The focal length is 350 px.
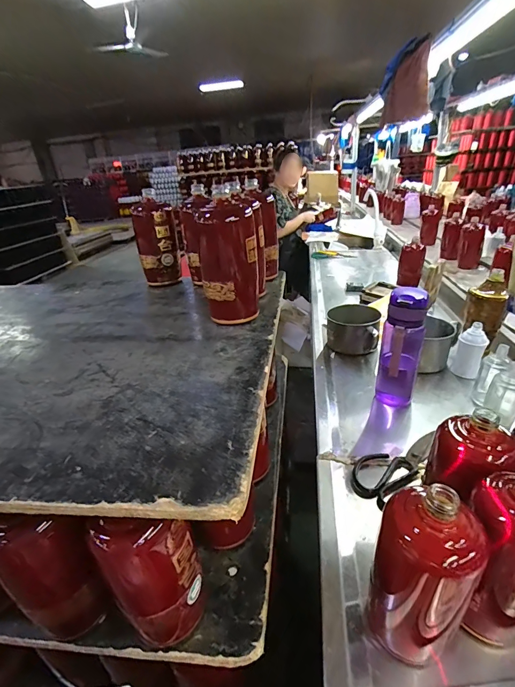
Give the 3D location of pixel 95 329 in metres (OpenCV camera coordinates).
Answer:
(-0.256, -0.022, 0.546)

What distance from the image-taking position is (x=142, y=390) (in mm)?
381

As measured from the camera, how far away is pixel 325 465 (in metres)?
0.55

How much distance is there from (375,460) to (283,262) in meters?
1.95

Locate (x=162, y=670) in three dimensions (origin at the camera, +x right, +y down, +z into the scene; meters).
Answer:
(-0.127, 0.438, 0.464)

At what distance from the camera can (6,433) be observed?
337 mm

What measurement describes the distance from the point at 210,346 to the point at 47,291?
0.50 metres

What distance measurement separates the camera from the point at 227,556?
414 mm

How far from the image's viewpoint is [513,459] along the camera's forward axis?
366 millimetres

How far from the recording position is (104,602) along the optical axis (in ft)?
1.15

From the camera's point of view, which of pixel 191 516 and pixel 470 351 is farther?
pixel 470 351

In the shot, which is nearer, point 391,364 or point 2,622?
point 2,622

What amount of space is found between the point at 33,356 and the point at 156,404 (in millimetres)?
249

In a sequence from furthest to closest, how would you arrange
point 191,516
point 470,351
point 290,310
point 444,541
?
point 290,310 → point 470,351 → point 444,541 → point 191,516

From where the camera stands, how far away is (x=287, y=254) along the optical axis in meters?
2.33

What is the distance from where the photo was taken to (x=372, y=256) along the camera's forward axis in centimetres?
172.8

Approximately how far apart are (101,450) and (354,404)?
1.735 ft

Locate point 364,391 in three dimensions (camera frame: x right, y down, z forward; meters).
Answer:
(0.232, 0.103, 0.747)

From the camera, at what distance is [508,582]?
0.32 meters

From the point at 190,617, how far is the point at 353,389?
523mm

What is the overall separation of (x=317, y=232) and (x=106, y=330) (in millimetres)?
1921

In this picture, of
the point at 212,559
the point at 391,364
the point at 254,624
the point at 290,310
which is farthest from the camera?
the point at 290,310

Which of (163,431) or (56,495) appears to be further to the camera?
(163,431)
